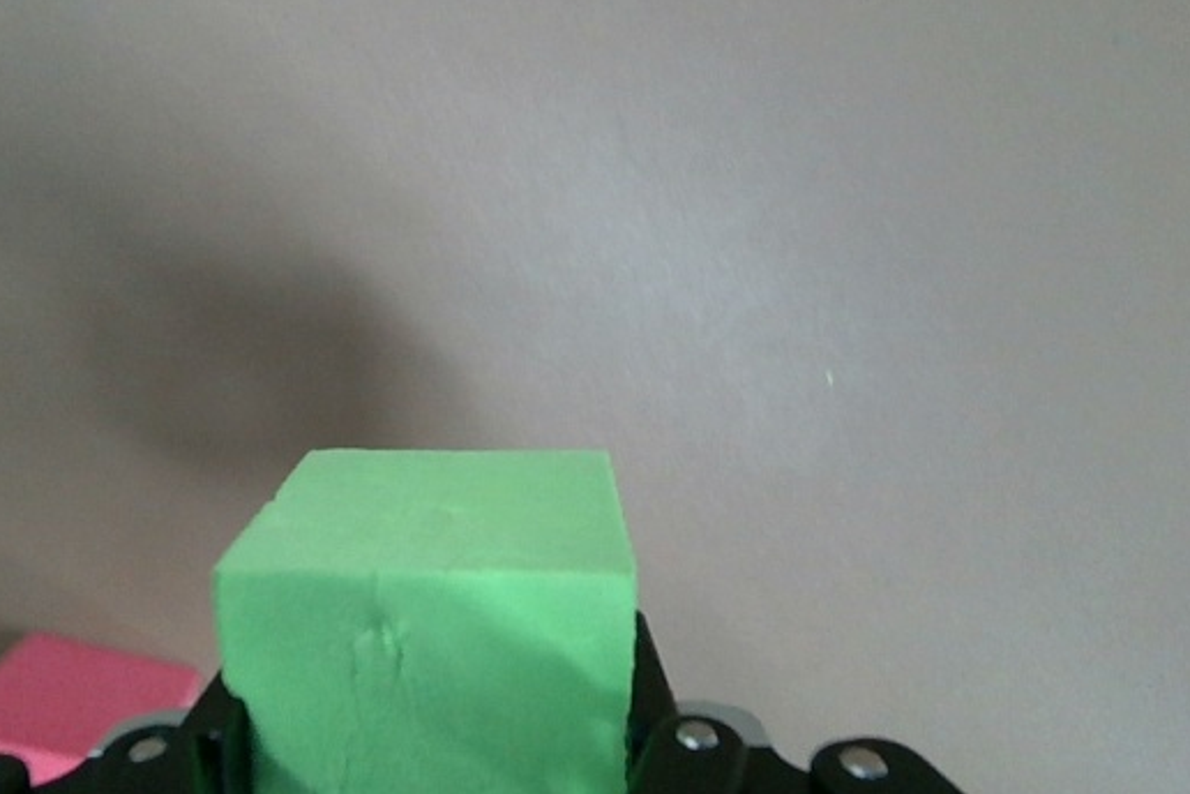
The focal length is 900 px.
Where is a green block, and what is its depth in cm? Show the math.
Location: (427, 608)
Edges: (224, 661), (630, 661)
Size in the image = 630 − 224 = 406 px
Physical size ≈ 5.7 cm
Depth = focal length × physical size / size in the image = 900 × 5.7 / 406 = 12.6 cm
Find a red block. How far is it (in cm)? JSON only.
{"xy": [54, 693], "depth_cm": 26.8}
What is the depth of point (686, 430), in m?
0.30
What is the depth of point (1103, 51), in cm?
29.6
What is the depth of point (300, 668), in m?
0.12
